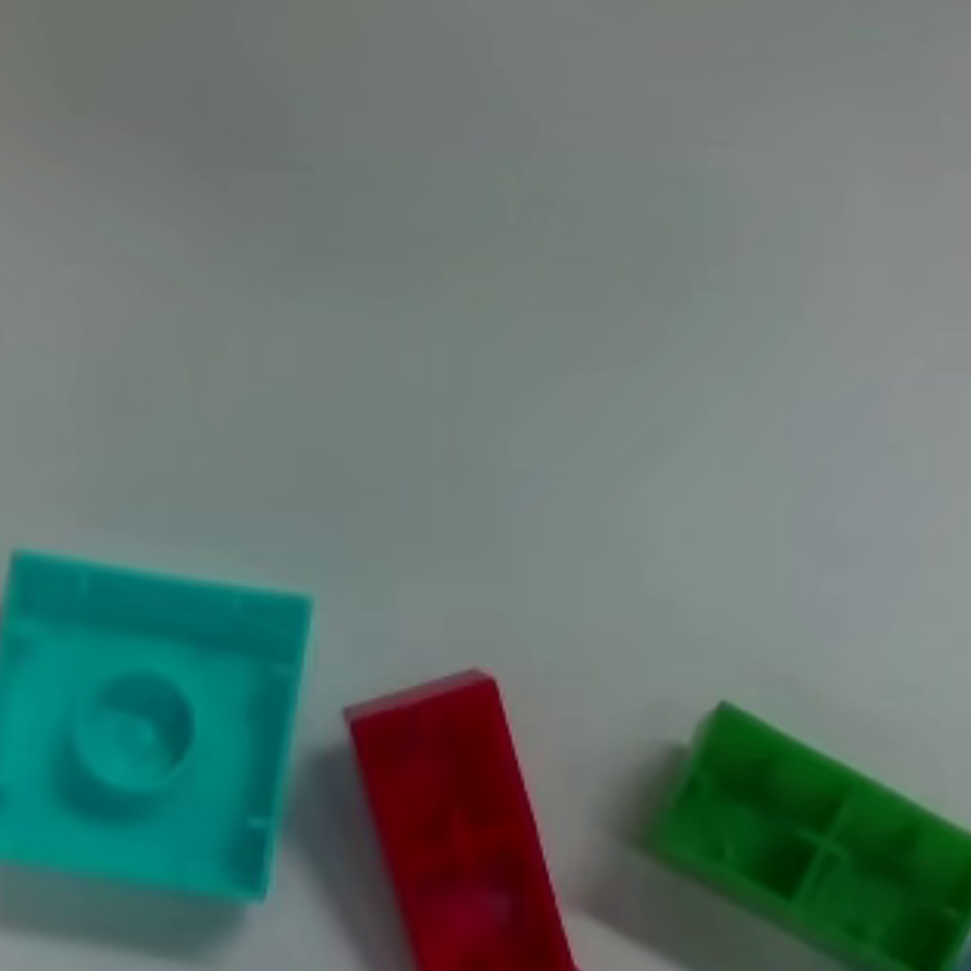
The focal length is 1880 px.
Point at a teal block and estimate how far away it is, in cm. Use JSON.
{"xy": [141, 708], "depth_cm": 19.5}
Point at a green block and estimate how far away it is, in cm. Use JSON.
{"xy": [767, 817], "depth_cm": 19.2}
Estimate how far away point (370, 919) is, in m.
0.198
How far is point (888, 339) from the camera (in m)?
0.206
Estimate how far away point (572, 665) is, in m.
0.201
